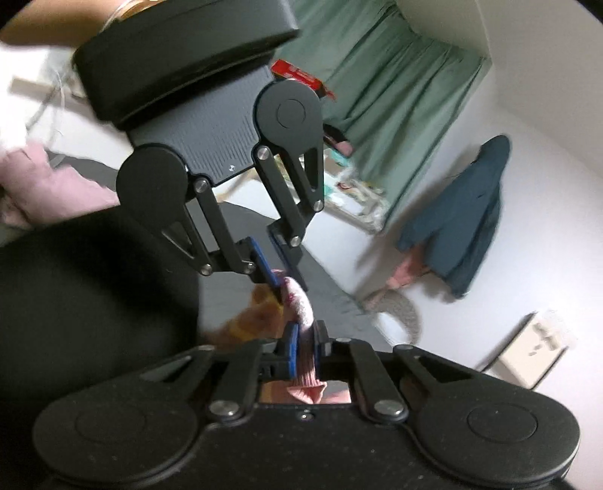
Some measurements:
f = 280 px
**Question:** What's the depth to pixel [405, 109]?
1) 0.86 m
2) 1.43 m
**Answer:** 2) 1.43 m

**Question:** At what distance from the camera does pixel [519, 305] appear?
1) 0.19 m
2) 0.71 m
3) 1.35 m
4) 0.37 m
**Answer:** 3) 1.35 m

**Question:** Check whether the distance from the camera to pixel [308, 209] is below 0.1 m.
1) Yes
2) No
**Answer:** 2) No

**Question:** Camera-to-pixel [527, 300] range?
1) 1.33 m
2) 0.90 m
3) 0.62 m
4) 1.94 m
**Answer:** 1) 1.33 m

